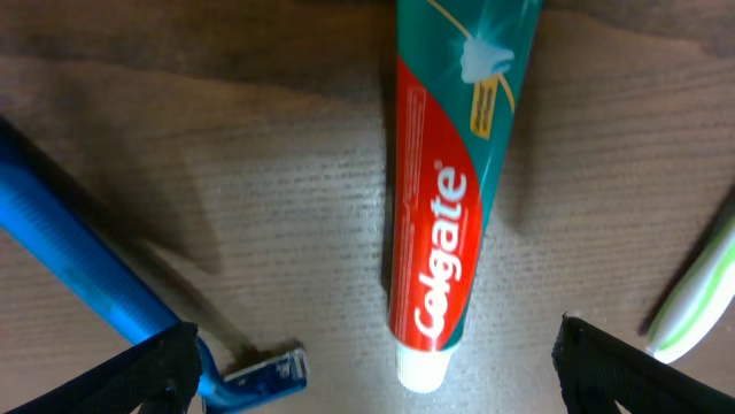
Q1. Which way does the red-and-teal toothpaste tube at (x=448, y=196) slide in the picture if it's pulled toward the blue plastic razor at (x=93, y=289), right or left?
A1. left

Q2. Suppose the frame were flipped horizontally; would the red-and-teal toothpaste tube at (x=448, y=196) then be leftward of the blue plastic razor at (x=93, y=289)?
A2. yes

